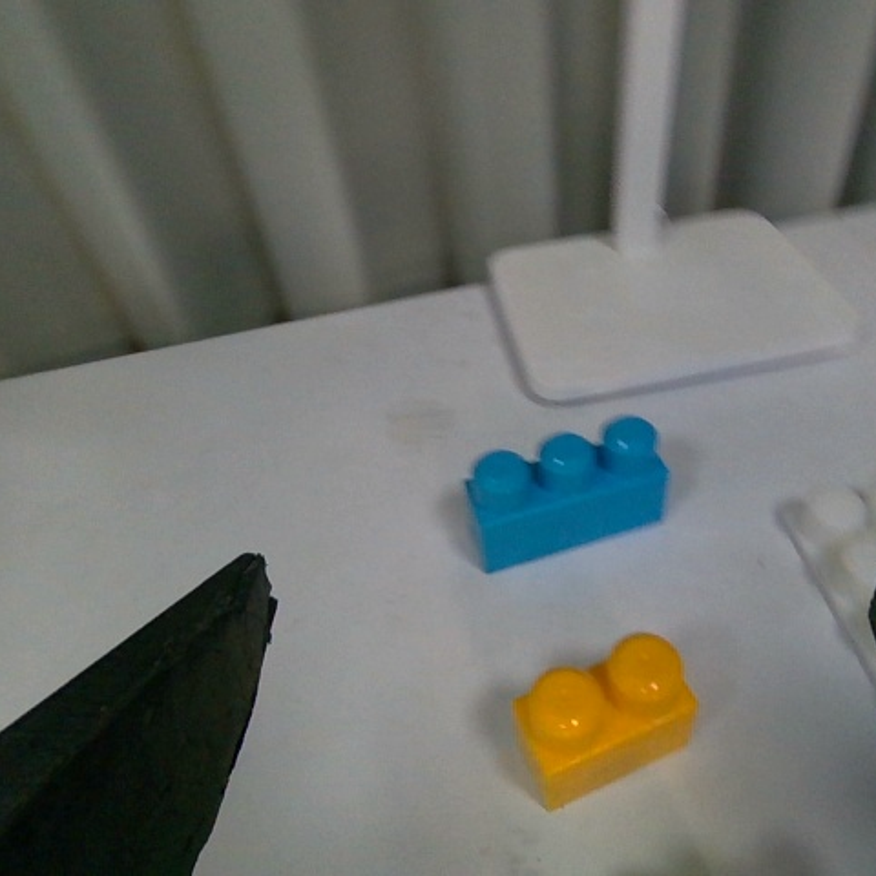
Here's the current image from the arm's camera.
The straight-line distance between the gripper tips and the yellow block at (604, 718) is 6.7 inches.
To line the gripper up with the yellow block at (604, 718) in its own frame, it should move 1.1 inches to the right and 5.5 inches down.
